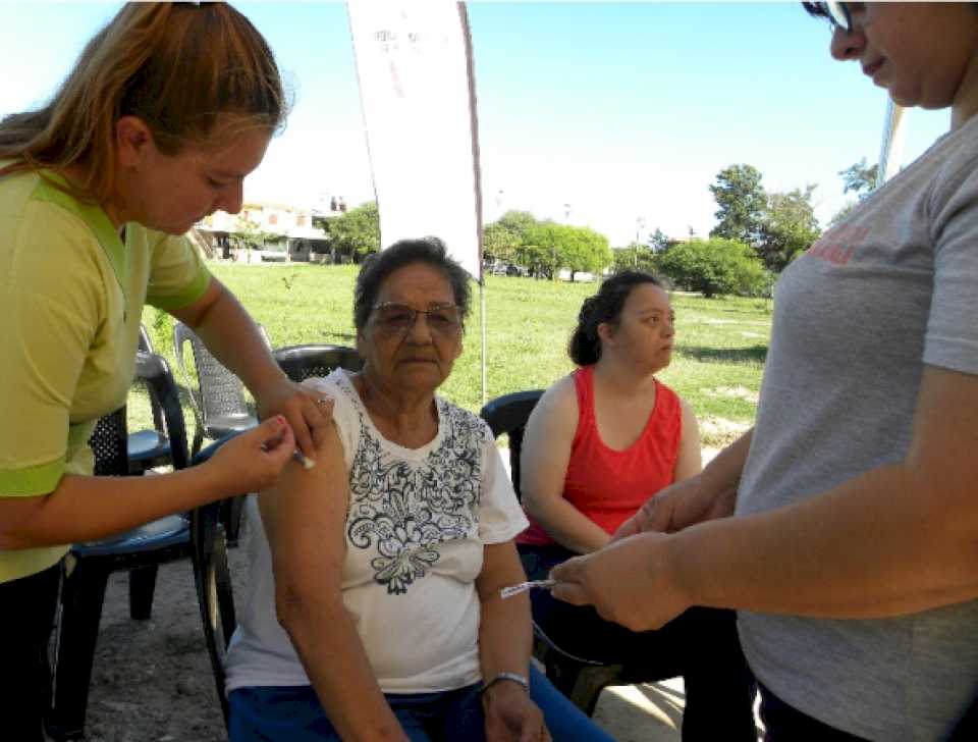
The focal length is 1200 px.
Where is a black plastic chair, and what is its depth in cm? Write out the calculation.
Location: (543, 646)
Endpoints: (503, 395), (592, 713)
Apparent size = √((592 - 503)² + (713 - 395)²) = 330 px
True size ≈ 59.5 cm
Distance = focal length · true size / apparent size = 1200 · 59.5 / 330 = 216.4 cm
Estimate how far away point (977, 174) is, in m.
1.244
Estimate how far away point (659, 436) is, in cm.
247.1
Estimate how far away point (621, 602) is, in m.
1.385
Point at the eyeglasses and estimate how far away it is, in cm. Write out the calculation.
Location: (409, 316)
Endpoints: (375, 315), (460, 320)
Apparent size = √((460 - 375)² + (320 - 315)²) = 85 px
True size ≈ 14.5 cm
Distance = focal length · true size / apparent size = 1200 · 14.5 / 85 = 204.7 cm
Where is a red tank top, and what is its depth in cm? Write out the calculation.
Location: (612, 468)
Endpoints: (549, 543), (673, 392)
Apparent size = √((673 - 549)² + (543 - 392)²) = 195 px
True size ≈ 39.3 cm
Distance = focal length · true size / apparent size = 1200 · 39.3 / 195 = 241.8 cm
